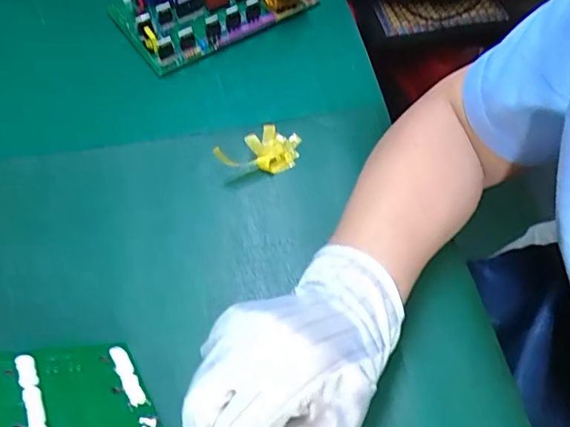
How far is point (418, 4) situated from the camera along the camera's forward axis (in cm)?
90.5

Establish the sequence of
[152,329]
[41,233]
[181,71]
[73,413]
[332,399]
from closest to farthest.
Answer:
[332,399]
[73,413]
[152,329]
[41,233]
[181,71]

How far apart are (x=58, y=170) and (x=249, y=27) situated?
244 millimetres

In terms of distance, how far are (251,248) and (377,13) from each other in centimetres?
65.9

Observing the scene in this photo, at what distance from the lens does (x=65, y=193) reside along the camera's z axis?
418 millimetres

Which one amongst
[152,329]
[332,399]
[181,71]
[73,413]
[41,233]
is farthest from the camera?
[181,71]

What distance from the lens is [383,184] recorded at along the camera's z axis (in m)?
0.352

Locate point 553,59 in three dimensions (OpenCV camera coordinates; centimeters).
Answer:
(15.9, -9.1, 30.4)

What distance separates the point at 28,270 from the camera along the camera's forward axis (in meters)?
0.388

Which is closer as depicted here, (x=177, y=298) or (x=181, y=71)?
(x=177, y=298)

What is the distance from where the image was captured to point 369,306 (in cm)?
27.3

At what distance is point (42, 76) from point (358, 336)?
0.492m

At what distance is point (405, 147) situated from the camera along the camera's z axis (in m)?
0.371

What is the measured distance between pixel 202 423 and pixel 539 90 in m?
0.265

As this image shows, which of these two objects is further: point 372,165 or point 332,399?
point 372,165

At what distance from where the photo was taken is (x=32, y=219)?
1.348 feet

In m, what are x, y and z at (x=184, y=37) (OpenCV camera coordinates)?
(-0.096, -0.169, 0.492)

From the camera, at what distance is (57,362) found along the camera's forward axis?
290mm

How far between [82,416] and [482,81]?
32.4 cm

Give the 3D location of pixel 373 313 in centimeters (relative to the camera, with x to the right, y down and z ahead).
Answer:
(4.7, 5.3, 27.1)

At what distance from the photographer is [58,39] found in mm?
548

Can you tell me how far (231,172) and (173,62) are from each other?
14.8 cm

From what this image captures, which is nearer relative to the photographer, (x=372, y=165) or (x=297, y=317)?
(x=297, y=317)
